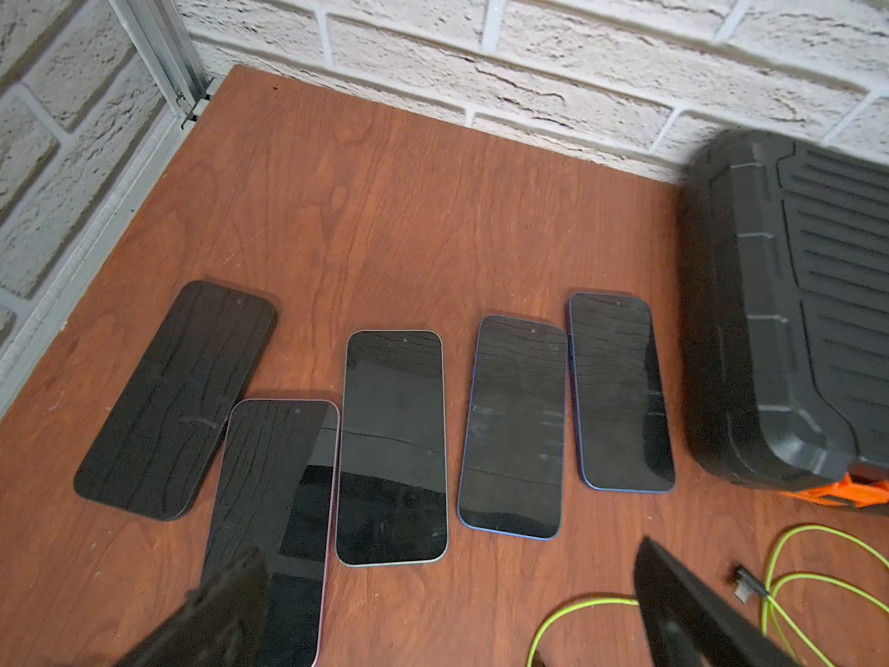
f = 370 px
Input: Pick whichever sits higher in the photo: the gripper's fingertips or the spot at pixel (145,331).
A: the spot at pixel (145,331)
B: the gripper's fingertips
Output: A: the spot at pixel (145,331)
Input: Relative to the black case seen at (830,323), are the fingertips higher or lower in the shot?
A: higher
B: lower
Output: B: lower
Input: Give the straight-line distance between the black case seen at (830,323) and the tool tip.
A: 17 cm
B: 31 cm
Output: B: 31 cm
